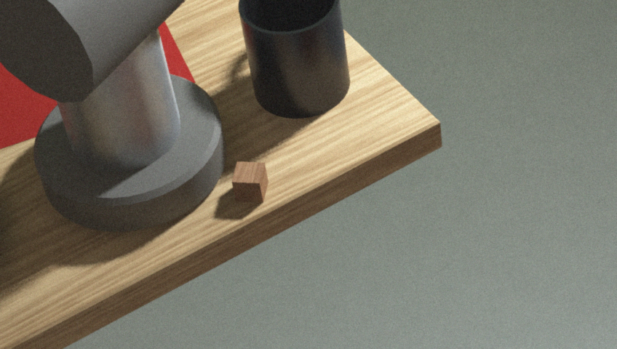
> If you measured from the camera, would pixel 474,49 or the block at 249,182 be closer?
the block at 249,182
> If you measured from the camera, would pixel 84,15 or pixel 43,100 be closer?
pixel 84,15
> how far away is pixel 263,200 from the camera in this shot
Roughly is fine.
110 cm
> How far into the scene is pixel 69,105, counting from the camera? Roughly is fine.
105 cm
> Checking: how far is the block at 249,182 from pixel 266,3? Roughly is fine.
15 cm
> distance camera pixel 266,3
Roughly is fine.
116 cm
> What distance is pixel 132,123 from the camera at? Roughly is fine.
106 cm
